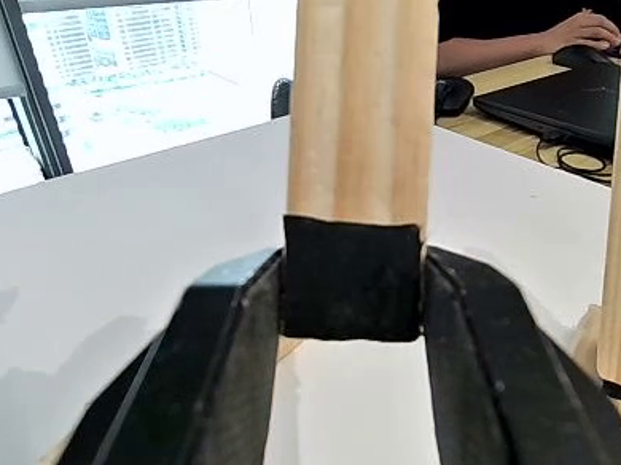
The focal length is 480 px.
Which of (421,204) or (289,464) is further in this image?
(289,464)

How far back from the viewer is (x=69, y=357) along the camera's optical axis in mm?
300

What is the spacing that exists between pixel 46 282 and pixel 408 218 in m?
0.34

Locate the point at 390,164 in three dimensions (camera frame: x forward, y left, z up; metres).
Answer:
(0.097, -0.016, 0.014)

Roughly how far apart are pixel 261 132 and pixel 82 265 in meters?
0.28

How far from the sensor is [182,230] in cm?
41.2

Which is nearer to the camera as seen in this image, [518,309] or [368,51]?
[518,309]

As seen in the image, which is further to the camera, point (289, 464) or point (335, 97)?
point (289, 464)

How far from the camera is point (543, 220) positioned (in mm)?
402

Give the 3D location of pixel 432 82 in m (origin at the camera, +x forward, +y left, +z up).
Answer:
(0.098, -0.025, 0.031)

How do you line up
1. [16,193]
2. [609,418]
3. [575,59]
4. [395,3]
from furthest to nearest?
[575,59] > [16,193] > [395,3] > [609,418]

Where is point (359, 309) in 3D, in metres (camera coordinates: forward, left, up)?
(0.096, -0.010, -0.015)

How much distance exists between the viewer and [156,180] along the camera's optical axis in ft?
1.60

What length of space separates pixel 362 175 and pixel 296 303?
0.095 ft

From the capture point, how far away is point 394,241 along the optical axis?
0.314 ft

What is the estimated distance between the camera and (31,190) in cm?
48.2

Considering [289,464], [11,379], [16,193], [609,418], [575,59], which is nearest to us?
[609,418]

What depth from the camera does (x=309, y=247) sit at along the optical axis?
0.10 m

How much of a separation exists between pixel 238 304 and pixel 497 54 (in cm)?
102.9

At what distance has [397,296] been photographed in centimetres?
9.5

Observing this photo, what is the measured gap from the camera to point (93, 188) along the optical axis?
1.574 feet

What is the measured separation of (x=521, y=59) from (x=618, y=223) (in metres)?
0.88

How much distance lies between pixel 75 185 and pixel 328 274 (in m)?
0.46
